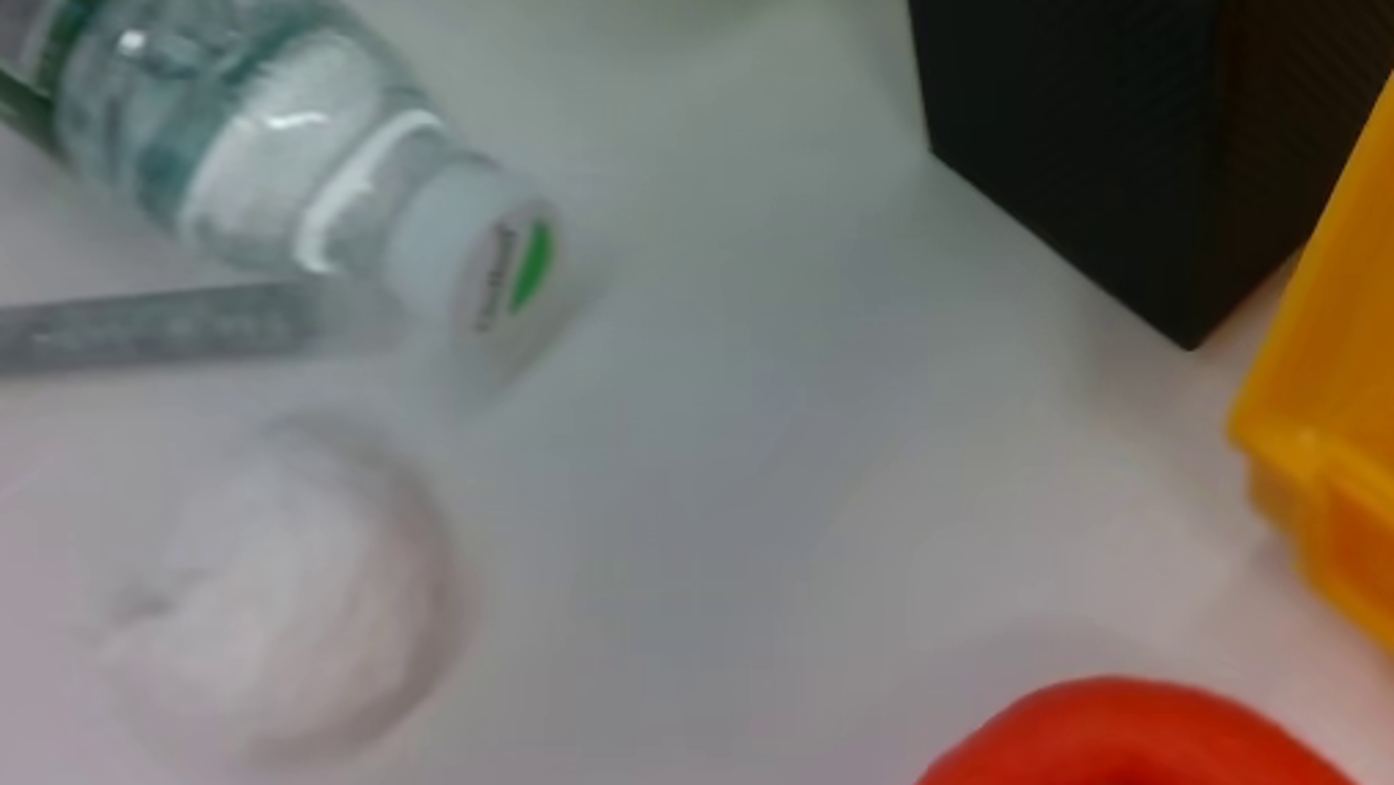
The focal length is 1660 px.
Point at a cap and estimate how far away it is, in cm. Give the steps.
Location: (473, 237)
Opposite edges: (436, 319), (514, 174)
Apparent size = √((514 − 436)² + (319 − 174)²) = 165 px
Real size ≈ 3.1 cm
Depth = focal length × real size ÷ apparent size = 1660 × 3.1 ÷ 165 = 31.2 cm
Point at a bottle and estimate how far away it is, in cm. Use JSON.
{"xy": [163, 59], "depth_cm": 32.8}
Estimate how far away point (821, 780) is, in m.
0.279
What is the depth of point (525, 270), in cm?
31.7
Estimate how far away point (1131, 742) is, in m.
0.238
